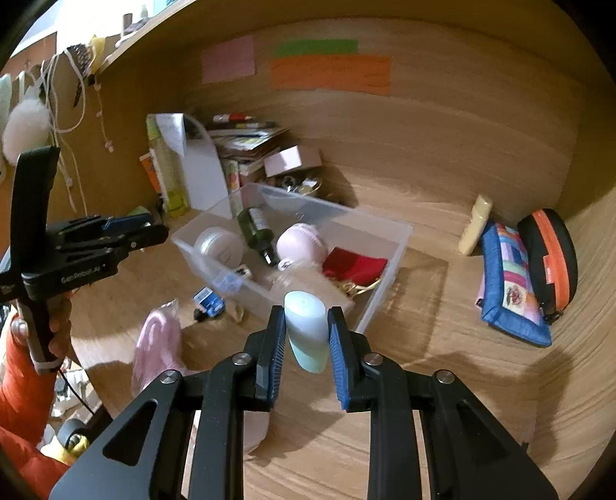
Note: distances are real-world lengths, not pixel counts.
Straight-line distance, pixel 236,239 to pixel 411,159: 28.9 centimeters.
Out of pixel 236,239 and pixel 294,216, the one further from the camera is pixel 294,216.
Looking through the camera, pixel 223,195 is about 39.8 centimeters away.
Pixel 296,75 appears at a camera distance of 31.3 centimeters.
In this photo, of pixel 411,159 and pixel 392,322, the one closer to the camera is pixel 392,322.
